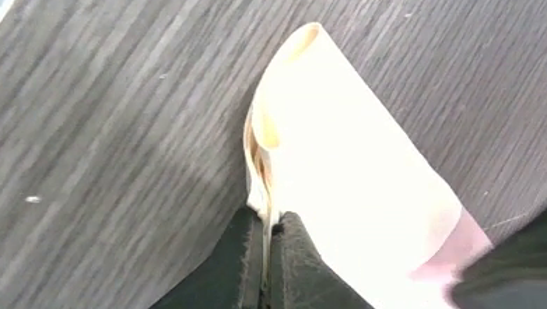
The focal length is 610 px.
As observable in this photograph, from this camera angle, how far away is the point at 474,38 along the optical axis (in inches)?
7.21

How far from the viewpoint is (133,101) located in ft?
0.421

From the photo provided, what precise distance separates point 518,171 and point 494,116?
28 mm

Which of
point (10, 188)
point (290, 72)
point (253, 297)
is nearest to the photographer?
point (253, 297)

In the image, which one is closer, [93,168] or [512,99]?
[93,168]

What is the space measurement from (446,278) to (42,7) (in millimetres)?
135

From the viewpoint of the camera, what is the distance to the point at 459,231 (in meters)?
0.187

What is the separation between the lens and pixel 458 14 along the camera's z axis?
176 millimetres

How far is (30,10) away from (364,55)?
85 millimetres

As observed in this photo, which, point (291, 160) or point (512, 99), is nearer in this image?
point (291, 160)

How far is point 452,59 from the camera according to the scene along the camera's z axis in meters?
0.180

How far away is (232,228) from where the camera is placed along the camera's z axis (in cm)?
12.9

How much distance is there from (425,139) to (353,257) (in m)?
0.043

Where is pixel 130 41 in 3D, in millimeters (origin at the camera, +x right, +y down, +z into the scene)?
(-29, -23, 125)

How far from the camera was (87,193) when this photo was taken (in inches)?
5.04

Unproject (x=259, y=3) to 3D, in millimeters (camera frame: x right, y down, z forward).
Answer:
(-3, -35, 139)

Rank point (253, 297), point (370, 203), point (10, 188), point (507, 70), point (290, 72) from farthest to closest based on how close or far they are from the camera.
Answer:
1. point (507, 70)
2. point (370, 203)
3. point (290, 72)
4. point (10, 188)
5. point (253, 297)

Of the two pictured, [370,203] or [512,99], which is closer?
[370,203]

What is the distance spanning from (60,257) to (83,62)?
42 millimetres

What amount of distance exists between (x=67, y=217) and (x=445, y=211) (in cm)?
11.1

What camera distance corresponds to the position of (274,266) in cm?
10.6

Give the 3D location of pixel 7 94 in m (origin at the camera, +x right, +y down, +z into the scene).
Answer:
(-0.050, -0.011, 0.114)

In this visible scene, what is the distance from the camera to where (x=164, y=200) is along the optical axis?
0.138 m
